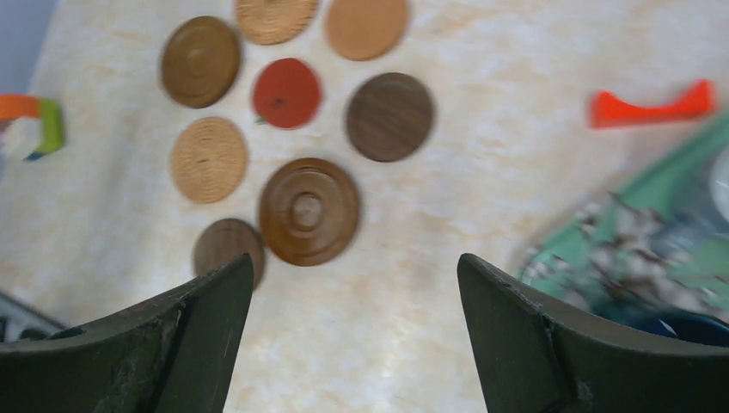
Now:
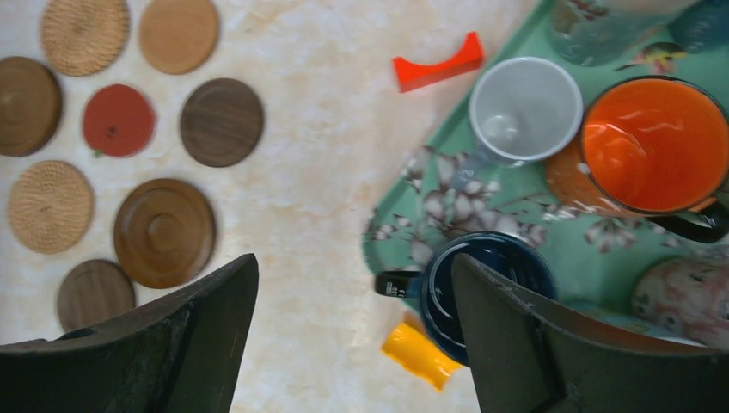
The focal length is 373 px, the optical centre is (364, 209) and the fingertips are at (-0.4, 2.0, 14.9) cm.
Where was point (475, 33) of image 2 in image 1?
[708, 82]
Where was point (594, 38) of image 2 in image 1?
out of view
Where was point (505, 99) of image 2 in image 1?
out of view
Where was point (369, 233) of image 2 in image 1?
[523, 268]
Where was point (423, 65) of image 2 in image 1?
[632, 105]
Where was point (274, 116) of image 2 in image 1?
[445, 123]
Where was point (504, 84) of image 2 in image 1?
out of view
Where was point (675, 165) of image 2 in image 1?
out of view
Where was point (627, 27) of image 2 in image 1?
out of view
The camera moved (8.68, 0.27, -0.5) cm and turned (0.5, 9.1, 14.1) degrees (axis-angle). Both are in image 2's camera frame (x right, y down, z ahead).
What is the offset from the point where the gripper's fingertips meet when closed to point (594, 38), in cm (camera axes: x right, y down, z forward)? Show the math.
Same point in image 1: out of view, so can't triangulate
Depth by eye ≈ 27.7 cm
Right of the camera ≈ 17.3 cm
Down from the camera ≈ -12.9 cm
From the fingertips = (right, down, depth) - fingertips = (17.3, -12.9, 27.7) - (-0.4, 2.0, 14.9) = (17.7, -14.9, 12.8) cm
Between the fingers? no
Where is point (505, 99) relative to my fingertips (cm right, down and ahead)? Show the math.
Same point in image 1: out of view, so can't triangulate
Depth by eye ≈ 28.3 cm
Right of the camera = (x - centre x) × depth / focal length = (505 - 364) × 28.3 / 373 = 10.7 cm
Down from the camera = (y - centre y) × depth / focal length = (99 - 209) × 28.3 / 373 = -8.3 cm
From the fingertips = (right, down, depth) - fingertips = (10.7, -8.3, 28.3) - (-0.4, 2.0, 14.9) = (11.1, -10.3, 13.4) cm
Between the fingers? no
